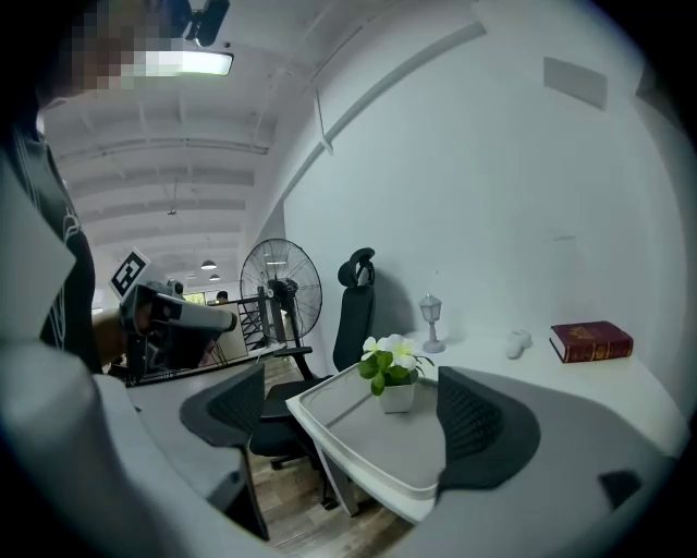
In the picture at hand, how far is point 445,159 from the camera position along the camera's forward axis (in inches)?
19.99

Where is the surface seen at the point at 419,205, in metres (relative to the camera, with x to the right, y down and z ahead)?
(0.300, -0.318, 0.631)

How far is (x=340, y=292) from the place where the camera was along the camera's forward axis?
1115mm

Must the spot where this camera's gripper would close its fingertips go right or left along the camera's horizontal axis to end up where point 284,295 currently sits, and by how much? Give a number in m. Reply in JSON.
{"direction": "left", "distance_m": 0.474}

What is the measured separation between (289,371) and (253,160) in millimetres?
3570

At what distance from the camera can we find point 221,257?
156.95 inches

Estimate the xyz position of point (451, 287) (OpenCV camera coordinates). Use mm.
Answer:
(393, 26, 572)

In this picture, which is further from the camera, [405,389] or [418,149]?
[418,149]

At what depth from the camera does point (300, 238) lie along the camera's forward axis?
151.2 centimetres

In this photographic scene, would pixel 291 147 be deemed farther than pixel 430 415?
Yes

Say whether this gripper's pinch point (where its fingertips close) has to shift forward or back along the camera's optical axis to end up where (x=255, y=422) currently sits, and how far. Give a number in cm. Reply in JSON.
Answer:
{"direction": "back", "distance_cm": 4.5}

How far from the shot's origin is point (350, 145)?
0.881 meters

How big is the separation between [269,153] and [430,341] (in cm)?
299.8

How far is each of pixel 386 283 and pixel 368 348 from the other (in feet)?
1.874

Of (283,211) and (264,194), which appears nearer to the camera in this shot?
(283,211)

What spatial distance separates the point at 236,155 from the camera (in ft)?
6.738

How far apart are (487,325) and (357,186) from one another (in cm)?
92.5

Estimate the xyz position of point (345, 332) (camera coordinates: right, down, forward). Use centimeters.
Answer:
(-1.5, 24.5, 74.4)

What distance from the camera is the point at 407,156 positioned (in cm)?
62.5

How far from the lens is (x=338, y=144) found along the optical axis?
96.6 centimetres

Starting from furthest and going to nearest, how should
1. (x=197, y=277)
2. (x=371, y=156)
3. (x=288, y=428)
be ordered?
1. (x=197, y=277)
2. (x=371, y=156)
3. (x=288, y=428)

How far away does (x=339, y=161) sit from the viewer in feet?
3.203

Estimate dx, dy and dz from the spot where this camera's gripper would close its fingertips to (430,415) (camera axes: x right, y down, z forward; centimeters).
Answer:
(14.7, 17.9, 11.0)

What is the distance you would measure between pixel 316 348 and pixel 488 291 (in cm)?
145.6

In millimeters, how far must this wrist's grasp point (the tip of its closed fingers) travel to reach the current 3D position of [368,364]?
168

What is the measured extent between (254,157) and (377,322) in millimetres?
3288

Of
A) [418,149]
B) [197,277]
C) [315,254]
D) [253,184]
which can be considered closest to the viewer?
[418,149]
